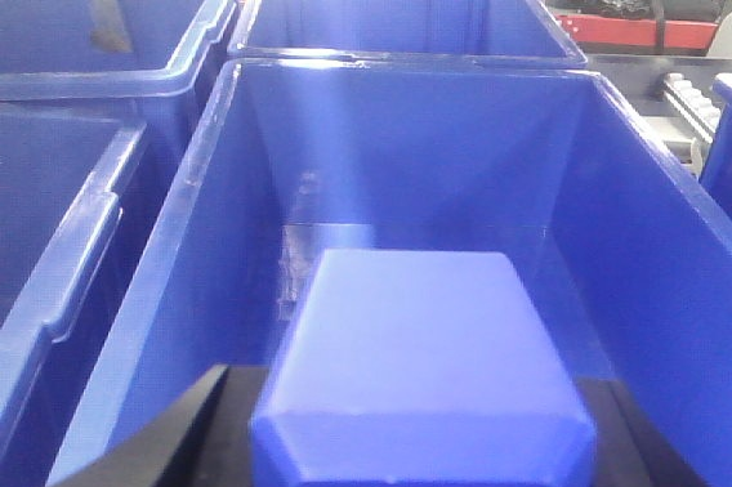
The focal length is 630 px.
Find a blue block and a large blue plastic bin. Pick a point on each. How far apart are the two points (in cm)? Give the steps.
Blue block: pixel (419, 424), depth ≈ 7.3 cm
Large blue plastic bin: pixel (534, 166), depth ≈ 65.2 cm
Difference in the image plane ≈ 19.2 cm
Depth difference = 65.2 − 7.3 = 57.9 cm
Straight-line distance = √(difference in the image plane² + depth difference²) = √(19.2² + 57.9²) = 61.0 cm
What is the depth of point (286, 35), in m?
0.912
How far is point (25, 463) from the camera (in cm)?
28.9
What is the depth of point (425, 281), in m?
0.106
